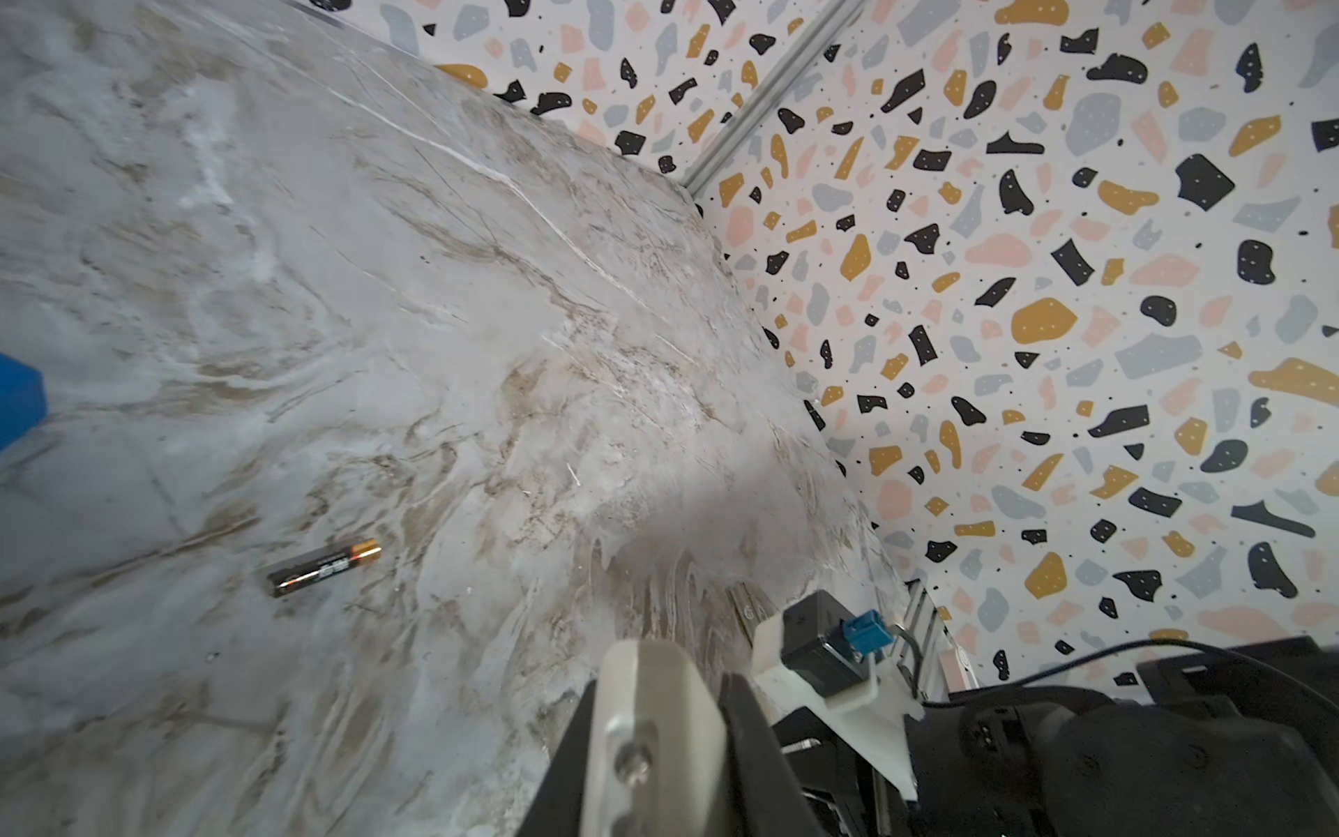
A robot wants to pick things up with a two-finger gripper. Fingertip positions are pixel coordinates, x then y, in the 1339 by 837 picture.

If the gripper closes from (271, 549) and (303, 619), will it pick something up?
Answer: Yes

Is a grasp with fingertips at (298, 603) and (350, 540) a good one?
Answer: No

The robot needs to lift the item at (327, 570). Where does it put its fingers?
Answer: [[313, 536], [338, 604]]

